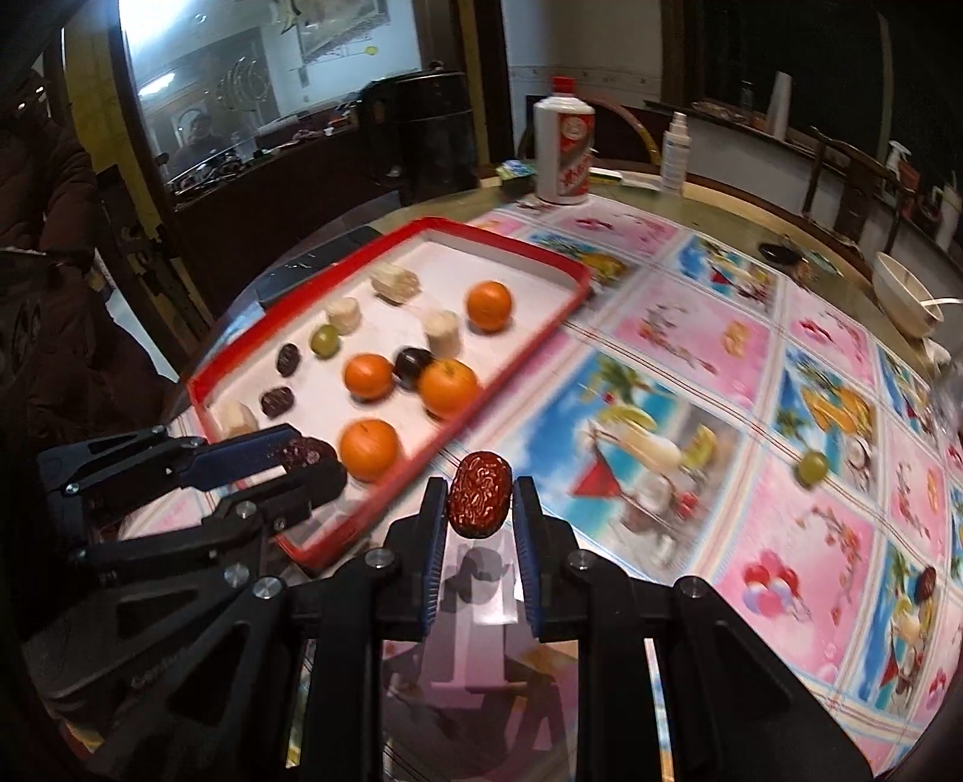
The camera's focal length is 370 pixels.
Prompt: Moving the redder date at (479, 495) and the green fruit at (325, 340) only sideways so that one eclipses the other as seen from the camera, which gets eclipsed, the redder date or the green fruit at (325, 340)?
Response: The green fruit

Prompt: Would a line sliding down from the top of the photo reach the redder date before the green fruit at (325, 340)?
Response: No

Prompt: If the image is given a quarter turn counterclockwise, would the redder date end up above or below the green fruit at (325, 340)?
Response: Above

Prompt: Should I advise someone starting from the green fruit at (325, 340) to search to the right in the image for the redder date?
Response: Yes

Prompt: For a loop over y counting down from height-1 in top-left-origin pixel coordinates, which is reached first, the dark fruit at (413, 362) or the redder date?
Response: The redder date

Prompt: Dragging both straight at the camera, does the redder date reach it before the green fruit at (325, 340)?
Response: Yes

